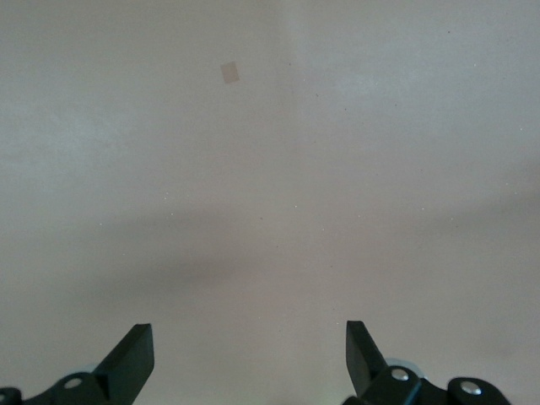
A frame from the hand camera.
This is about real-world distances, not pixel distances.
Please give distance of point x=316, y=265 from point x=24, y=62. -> 23 inches
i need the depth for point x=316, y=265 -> 23 inches
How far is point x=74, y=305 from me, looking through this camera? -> 24 inches
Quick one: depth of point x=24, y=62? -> 20 inches
